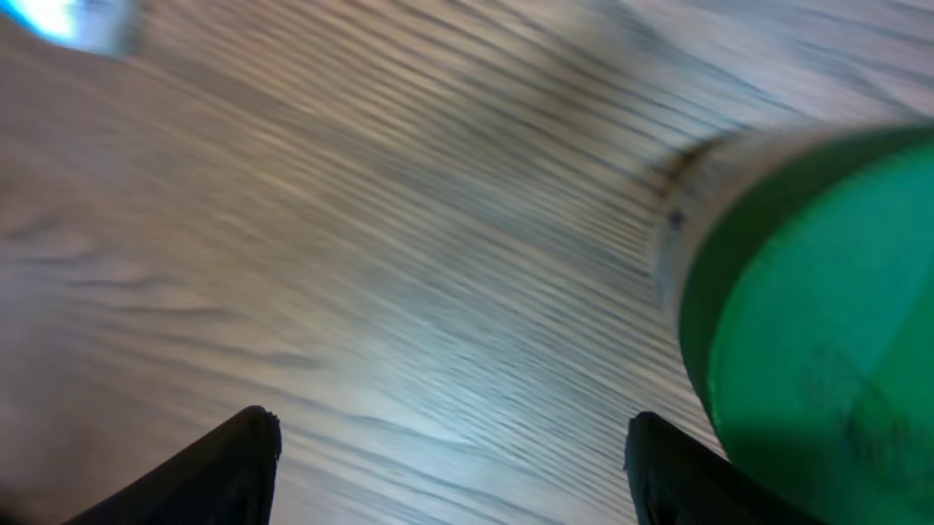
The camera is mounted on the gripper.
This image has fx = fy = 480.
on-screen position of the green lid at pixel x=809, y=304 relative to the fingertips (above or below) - above
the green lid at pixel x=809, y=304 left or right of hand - right
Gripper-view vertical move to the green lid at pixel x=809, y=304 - up
